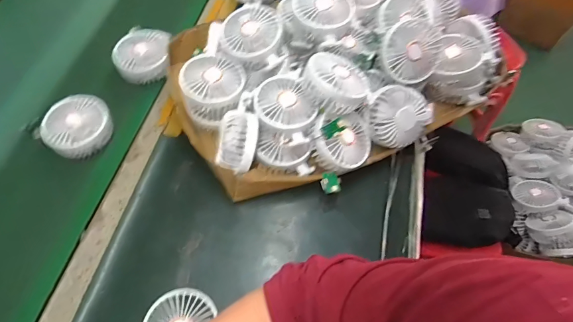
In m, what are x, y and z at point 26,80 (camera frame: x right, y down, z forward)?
(-0.428, -0.133, 0.610)

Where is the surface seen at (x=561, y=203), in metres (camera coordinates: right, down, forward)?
(0.587, 0.091, 0.790)

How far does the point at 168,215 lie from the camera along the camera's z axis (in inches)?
19.74

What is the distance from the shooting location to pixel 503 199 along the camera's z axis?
0.77 meters

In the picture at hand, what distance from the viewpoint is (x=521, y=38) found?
1.73 m

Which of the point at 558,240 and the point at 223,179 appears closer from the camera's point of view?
the point at 223,179

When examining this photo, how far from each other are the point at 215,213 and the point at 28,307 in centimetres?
29.0

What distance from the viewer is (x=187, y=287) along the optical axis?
45.7 centimetres

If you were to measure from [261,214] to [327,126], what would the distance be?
165 mm

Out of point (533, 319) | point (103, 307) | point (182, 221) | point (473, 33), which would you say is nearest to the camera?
point (533, 319)

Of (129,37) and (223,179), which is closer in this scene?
(223,179)

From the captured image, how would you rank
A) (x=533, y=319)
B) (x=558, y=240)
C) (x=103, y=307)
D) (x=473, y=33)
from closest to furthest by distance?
(x=533, y=319) → (x=103, y=307) → (x=473, y=33) → (x=558, y=240)

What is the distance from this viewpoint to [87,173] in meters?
0.58

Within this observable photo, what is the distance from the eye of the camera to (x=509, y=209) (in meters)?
0.77

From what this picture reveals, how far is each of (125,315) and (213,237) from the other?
0.14 meters

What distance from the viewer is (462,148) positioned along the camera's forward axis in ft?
2.64

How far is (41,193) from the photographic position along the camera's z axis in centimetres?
55.9

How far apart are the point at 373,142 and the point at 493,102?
2.376 ft

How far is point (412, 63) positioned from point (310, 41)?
154mm

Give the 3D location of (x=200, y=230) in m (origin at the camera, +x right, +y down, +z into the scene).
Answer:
(-0.117, 0.096, 0.505)

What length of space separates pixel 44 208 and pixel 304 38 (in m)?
0.47

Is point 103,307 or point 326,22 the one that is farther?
point 326,22

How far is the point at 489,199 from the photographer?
766mm
